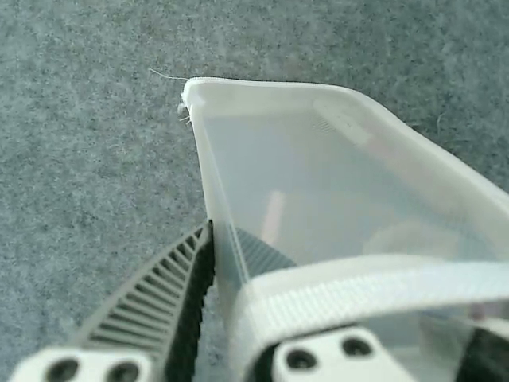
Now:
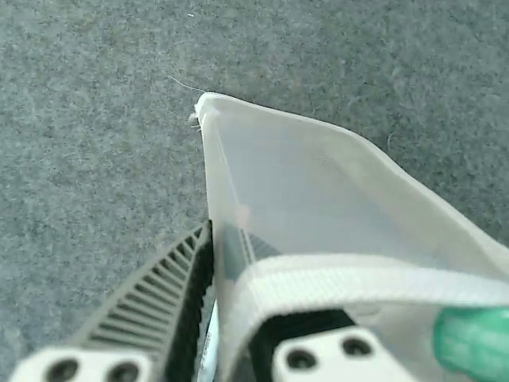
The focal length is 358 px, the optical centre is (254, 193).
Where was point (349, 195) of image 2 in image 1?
[397, 181]
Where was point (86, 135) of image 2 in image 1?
[128, 127]
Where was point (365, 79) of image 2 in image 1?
[413, 57]
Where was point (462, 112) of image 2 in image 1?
out of view
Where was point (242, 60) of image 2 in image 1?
[282, 42]
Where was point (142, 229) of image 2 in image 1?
[186, 219]
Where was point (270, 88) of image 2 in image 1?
[311, 71]
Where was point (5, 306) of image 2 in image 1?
[58, 296]
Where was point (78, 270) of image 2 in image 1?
[125, 260]
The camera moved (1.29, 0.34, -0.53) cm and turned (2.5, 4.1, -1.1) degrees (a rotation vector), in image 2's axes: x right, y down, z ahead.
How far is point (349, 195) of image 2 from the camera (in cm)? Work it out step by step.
Same point in image 1: (397, 181)
Lens distortion: small
Without the rotation = (397, 181) rotated by (-2.5, -4.1, 1.1) degrees = (368, 199)
Disparity in x = 368 - 349 = 19 px
Pixels from centre = 368 - 254 = 114 px
Depth = (focal length · move right - pixels from centre · move ahead) / disparity = (358 · 1.29 - 114 · (-0.53)) / 19 = (461.82 - (-60.42)) / 19 = 522.24 / 19 = 27.5 cm
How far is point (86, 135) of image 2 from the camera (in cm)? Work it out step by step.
Same point in image 1: (128, 127)
Lens distortion: small
Without the rotation = (128, 127) rotated by (-2.5, -4.1, 1.1) degrees = (101, 139)
Disparity in x = 101 - 86 = 15 px
Pixels from centre = 101 - 254 = -153 px
Depth = (focal length · move right - pixels from centre · move ahead) / disparity = (358 · 1.29 - (-153) · (-0.53)) / 15 = (461.82 - 81.09) / 15 = 380.73 / 15 = 25.4 cm
